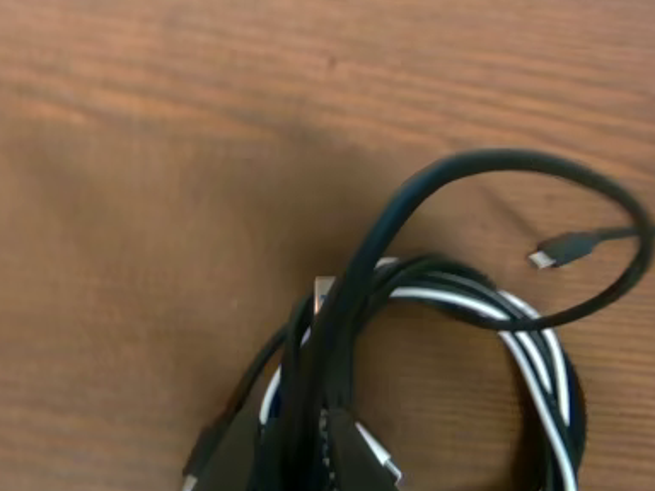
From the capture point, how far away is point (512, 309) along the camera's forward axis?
0.225 meters

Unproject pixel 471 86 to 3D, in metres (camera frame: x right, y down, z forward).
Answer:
(0.074, -0.082, 0.290)

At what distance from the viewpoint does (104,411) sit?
7.76 inches

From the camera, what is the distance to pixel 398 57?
0.963 ft

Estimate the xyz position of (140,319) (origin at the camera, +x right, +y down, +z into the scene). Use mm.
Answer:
(-74, 29, 214)

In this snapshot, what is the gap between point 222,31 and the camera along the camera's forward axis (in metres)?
0.287

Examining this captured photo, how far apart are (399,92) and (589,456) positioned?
7.18 inches

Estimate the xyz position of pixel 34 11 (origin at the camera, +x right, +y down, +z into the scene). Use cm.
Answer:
(-15.2, -12.2, 27.9)

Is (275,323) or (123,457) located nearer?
(123,457)

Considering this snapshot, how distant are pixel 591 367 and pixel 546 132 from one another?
11.9cm

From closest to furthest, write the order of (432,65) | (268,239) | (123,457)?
(123,457) → (268,239) → (432,65)

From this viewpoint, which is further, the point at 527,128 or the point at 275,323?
the point at 527,128

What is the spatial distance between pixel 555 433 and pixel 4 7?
32.3cm

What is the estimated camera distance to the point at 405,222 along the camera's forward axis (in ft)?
0.805

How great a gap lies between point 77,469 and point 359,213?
0.491ft

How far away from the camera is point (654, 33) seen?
0.325 metres

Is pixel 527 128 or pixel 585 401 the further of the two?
pixel 527 128

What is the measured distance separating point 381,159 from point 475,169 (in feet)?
0.143

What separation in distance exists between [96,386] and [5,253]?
7.0 centimetres

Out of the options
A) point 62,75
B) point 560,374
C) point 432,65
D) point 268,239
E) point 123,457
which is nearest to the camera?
point 123,457

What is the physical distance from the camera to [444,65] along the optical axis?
0.295 meters

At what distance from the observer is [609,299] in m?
0.241

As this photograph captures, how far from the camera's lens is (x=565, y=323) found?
23.3 centimetres
